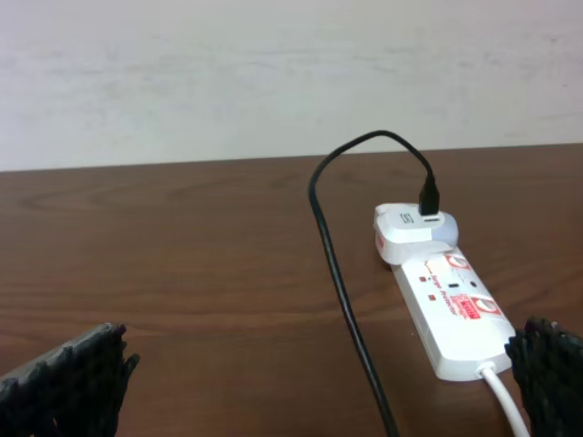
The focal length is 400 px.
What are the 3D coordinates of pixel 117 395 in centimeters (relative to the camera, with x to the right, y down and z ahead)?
(-4.1, 4.1, 9.4)

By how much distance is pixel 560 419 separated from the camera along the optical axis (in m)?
0.079

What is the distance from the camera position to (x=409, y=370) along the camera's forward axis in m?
0.277

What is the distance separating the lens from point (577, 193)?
1.571 ft

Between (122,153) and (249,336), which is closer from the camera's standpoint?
(249,336)

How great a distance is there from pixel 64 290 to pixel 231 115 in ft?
1.032

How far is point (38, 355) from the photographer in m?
0.313

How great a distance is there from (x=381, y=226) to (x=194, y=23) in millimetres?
363

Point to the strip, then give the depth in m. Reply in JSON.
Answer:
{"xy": [451, 307], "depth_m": 0.293}

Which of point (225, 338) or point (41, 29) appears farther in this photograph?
point (41, 29)

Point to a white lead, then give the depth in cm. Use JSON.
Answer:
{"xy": [508, 401], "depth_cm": 24.2}

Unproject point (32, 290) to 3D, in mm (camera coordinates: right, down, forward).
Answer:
(-242, 68, 379)

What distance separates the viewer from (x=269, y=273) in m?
0.378

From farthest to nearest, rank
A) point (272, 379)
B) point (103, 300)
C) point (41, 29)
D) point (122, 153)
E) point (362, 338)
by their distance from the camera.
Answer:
point (122, 153) > point (41, 29) > point (103, 300) > point (362, 338) > point (272, 379)

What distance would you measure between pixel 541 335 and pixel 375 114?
52.9 cm

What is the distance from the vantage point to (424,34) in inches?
20.54

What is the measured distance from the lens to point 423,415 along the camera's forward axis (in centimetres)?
24.8

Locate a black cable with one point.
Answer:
[345, 291]

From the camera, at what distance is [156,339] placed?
0.318 m

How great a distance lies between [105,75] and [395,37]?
0.393 meters
